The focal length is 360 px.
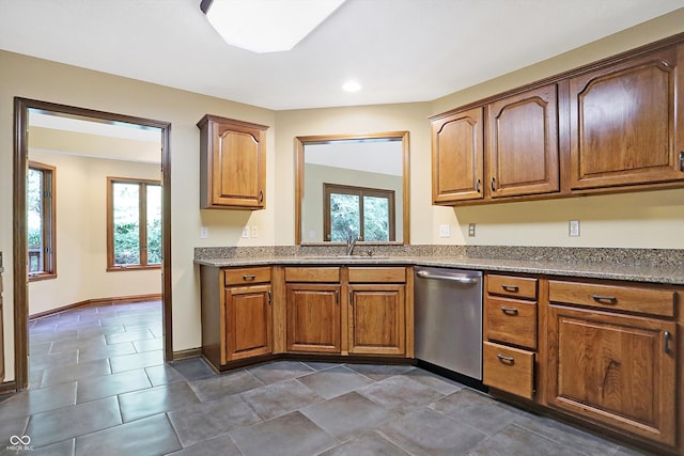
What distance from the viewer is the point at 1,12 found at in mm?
2078

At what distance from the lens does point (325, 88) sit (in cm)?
313

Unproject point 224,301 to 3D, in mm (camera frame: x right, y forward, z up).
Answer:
(-907, 2785, -572)

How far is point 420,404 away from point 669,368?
1270 millimetres

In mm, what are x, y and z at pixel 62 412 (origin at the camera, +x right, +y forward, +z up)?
(-1676, 2154, -1109)

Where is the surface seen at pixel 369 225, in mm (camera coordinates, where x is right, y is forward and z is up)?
(276, 3641, 22)

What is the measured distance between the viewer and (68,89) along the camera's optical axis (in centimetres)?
270

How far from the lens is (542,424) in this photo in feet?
6.63

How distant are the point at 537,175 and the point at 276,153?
2327 mm

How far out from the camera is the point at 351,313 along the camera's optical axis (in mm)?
2957

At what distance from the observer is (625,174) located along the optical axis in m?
2.06

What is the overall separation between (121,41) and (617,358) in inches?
137

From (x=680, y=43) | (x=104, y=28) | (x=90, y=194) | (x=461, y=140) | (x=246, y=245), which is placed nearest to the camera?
(x=680, y=43)

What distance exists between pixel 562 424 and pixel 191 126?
348 centimetres

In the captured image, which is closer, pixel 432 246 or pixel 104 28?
pixel 104 28

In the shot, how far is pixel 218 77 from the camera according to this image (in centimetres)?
293

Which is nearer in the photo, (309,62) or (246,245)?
(309,62)

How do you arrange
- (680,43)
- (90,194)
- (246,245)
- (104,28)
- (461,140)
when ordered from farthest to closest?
(90,194) → (246,245) → (461,140) → (104,28) → (680,43)

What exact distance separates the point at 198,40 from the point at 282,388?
8.00 ft

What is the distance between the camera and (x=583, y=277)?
191 centimetres

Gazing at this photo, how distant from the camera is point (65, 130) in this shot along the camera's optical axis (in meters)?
4.73

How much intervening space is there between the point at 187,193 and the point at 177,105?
0.78 meters

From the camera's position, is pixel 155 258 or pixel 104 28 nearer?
pixel 104 28
